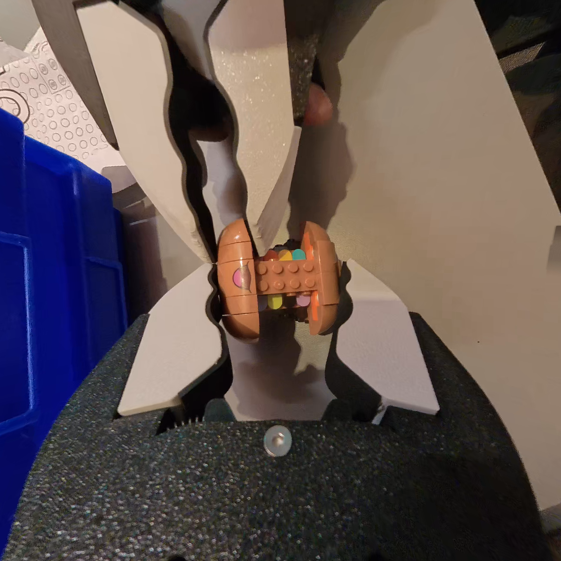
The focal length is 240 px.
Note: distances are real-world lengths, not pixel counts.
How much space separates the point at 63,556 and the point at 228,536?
2.5 cm

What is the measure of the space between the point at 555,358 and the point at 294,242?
156 millimetres

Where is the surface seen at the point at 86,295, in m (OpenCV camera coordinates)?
(-0.110, 0.009, 0.133)

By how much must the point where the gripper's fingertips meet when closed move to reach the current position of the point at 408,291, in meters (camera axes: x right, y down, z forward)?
(0.080, 0.016, 0.002)

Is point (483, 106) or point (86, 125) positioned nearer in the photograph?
point (483, 106)

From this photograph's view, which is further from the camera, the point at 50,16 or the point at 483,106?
the point at 483,106

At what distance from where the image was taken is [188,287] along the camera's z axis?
0.104m

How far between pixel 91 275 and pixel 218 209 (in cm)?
9.1

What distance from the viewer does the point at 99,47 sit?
7.9cm

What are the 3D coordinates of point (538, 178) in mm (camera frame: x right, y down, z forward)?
(151, -59, 138)

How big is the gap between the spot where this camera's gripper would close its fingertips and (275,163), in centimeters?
6.4

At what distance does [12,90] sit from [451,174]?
1.039 ft

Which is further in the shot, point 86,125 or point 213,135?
point 86,125

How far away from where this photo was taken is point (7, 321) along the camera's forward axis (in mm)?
95

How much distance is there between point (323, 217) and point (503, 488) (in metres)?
0.143

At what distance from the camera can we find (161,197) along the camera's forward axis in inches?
3.80

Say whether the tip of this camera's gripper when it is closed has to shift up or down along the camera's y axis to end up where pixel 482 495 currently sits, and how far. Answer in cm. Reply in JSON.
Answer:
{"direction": "down", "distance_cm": 5.1}

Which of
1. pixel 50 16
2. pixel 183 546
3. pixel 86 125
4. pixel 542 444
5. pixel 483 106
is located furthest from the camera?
pixel 86 125

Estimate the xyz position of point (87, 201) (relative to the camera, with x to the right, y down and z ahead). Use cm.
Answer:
(-12.1, -4.9, 14.7)

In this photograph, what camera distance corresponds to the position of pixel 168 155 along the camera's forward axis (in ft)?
0.298

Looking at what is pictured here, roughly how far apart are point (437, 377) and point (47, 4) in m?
0.167

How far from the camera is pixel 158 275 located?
7.23 inches

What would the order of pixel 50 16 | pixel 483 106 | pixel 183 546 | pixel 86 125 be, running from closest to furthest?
pixel 183 546 < pixel 50 16 < pixel 483 106 < pixel 86 125

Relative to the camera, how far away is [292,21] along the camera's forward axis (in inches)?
2.99

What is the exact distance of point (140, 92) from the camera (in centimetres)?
8.4

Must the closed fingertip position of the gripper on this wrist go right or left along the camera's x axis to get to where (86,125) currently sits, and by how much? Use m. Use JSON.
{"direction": "left", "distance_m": 0.143}

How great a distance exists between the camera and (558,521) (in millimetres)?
121
